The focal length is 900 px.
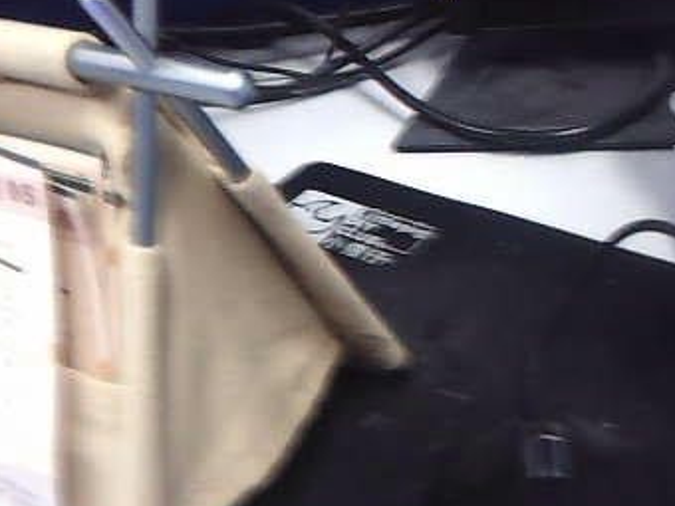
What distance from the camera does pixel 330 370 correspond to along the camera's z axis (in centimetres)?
27.7

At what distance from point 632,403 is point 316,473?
0.333 ft

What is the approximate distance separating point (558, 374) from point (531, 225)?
0.296 feet

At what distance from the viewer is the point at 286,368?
0.255 metres

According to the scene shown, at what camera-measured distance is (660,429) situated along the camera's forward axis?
0.273 metres

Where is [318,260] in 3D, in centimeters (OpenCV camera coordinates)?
(-0.5, 0.2, 24.9)

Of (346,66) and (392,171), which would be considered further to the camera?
(346,66)

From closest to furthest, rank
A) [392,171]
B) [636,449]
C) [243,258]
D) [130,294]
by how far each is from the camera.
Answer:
[130,294] → [243,258] → [636,449] → [392,171]

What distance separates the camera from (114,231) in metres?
0.207

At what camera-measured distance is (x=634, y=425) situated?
27.6 cm

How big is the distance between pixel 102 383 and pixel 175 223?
0.043 m

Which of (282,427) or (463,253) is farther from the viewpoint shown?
(463,253)

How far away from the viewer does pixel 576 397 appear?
0.289 meters

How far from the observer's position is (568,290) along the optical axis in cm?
33.2

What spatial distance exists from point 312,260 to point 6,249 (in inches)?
3.04

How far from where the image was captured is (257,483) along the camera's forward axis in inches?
9.52

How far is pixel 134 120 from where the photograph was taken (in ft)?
0.638

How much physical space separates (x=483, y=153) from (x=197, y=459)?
246 mm

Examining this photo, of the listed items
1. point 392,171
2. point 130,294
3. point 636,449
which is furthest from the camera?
point 392,171

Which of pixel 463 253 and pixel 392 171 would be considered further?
pixel 392 171

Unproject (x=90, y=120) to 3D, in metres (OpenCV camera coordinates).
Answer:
(-0.055, -0.030, 0.205)

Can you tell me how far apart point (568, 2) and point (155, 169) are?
0.995 ft

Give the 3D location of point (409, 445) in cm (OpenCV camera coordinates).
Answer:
(2.3, 6.0, 28.3)
